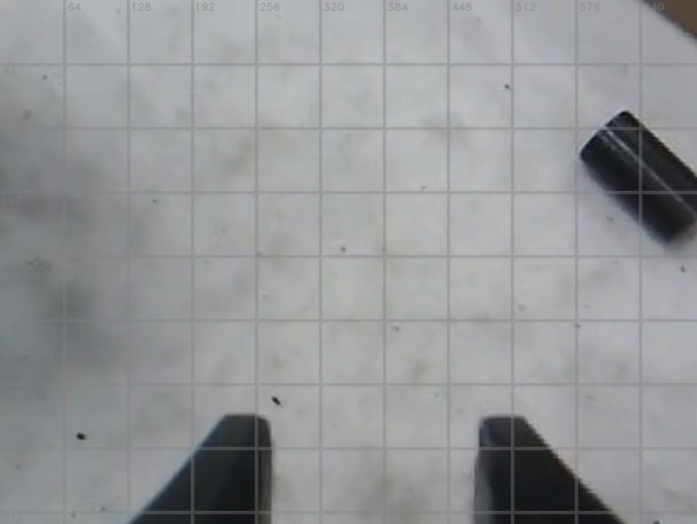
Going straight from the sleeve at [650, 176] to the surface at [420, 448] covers 0.091 m.
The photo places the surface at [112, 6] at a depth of 0.263 m.
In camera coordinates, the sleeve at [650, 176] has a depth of 0.228 m.
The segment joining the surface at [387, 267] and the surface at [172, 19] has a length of 0.098 m.
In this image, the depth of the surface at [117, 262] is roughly 0.241 m.
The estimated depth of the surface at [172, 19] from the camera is 0.261 m.
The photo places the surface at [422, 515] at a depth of 0.220 m.
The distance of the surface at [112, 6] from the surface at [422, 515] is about 0.168 m.
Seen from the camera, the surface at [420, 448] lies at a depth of 0.225 m.
